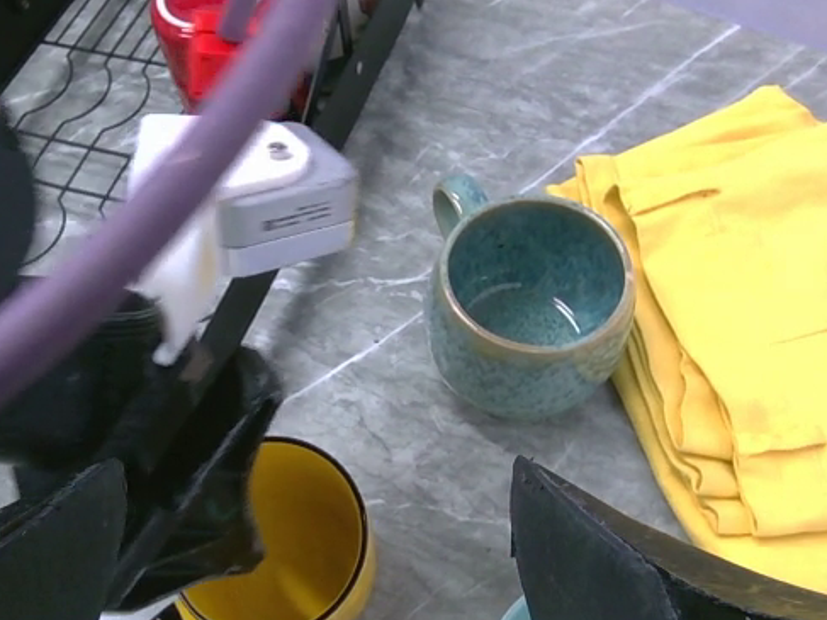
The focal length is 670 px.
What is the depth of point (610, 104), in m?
0.467
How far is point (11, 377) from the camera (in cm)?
8.2
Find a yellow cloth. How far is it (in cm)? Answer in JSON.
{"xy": [749, 243], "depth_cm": 37.2}
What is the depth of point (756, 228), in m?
0.376
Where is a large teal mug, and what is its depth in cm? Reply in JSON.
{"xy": [528, 303], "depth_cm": 39.4}
